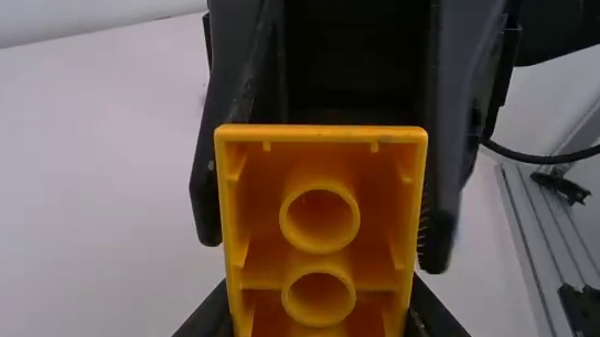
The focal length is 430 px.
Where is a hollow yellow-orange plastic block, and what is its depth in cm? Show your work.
Pixel: (322, 199)
Edges: (226, 262), (414, 262)
Size in pixels = 414 - 226 = 188 px
Real size: about 3.0 cm
Distance from the camera = focal length * real size / size in pixels = 430 * 3.0 / 188 = 6.9 cm
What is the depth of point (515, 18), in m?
0.136
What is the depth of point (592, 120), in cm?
77.1
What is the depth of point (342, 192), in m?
0.065
